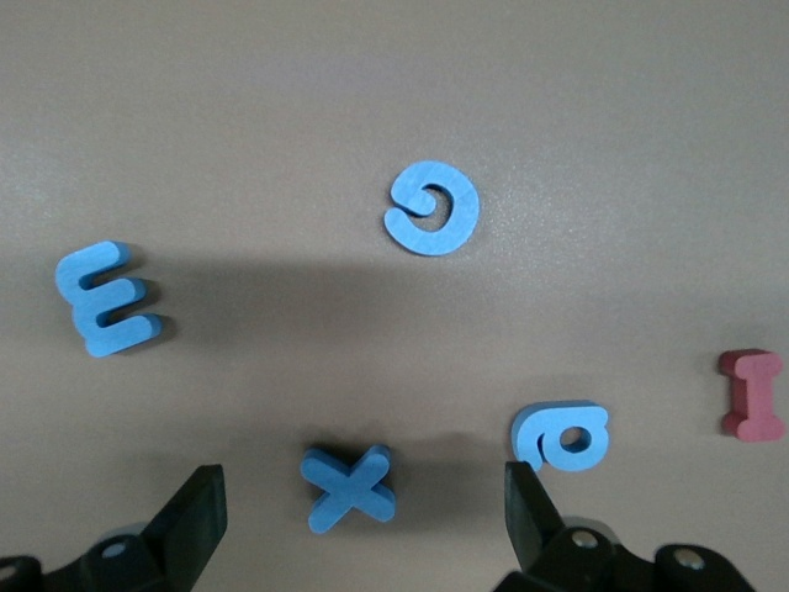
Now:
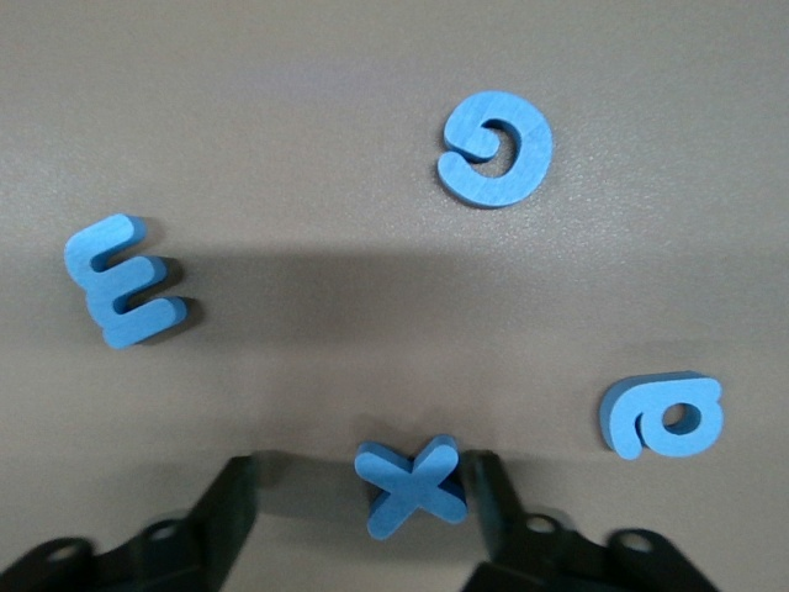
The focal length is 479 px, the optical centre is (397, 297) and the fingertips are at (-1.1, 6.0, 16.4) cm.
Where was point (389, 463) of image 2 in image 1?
[330, 468]
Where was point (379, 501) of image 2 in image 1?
[320, 500]
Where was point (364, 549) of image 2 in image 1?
[305, 542]
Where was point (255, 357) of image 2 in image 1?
[220, 370]
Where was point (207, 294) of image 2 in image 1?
[181, 313]
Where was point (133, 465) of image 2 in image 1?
[103, 462]
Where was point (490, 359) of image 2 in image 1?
[421, 382]
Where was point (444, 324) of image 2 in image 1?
[384, 351]
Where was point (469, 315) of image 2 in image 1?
[405, 344]
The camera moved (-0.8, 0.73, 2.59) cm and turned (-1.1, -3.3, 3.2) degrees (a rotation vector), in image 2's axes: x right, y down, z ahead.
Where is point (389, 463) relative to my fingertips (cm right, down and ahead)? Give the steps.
In image 1: (330, 468)
Lens distortion: small
With the camera's turn undone = (330, 468) rotated by (1.1, 3.3, -3.2) degrees = (368, 459)
Shift in x = 368 - 389 = -21 px
Pixels from centre = 368 - 397 = -29 px
Depth = (focal length · move right - pixels from centre · move ahead) / shift = (479 · (-0.8) - (-29) · 2.59) / (-21) = (-383.2 - (-75.11)) / (-21) = -308.09 / (-21) = 14.7 cm
Right of the camera = (x - centre x) · depth / focal length = (389 - 397) · 14.7 / 479 = -0.2 cm
Down from the camera = (y - centre y) · depth / focal length = (463 - 297) · 14.7 / 479 = 5.1 cm
Offset = (right, down, depth) - fingertips = (-0.2, 5.1, 14.7) - (-1.1, 6.0, 16.4) = (0.9, -0.9, -1.7) cm
Would the fingertips close on that exact spot? maybe
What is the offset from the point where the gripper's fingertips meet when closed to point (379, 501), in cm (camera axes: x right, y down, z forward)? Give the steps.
In image 1: (320, 500)
Lens distortion: small
With the camera's turn undone = (320, 500) rotated by (1.1, 3.3, -3.2) degrees = (360, 491)
Shift in x = 360 - 379 = -19 px
Pixels from centre = 360 - 397 = -37 px
Depth = (focal length · move right - pixels from centre · move ahead) / shift = (479 · (-0.8) - (-37) · 2.59) / (-19) = (-383.2 - (-95.83)) / (-19) = -287.37 / (-19) = 15.1 cm
Right of the camera = (x - centre x) · depth / focal length = (379 - 397) · 15.1 / 479 = -0.6 cm
Down from the camera = (y - centre y) · depth / focal length = (501 - 297) · 15.1 / 479 = 6.4 cm
Offset = (right, down, depth) - fingertips = (-0.6, 6.4, 15.1) - (-1.1, 6.0, 16.4) = (0.5, 0.4, -1.3) cm
Would the fingertips close on that exact spot? yes
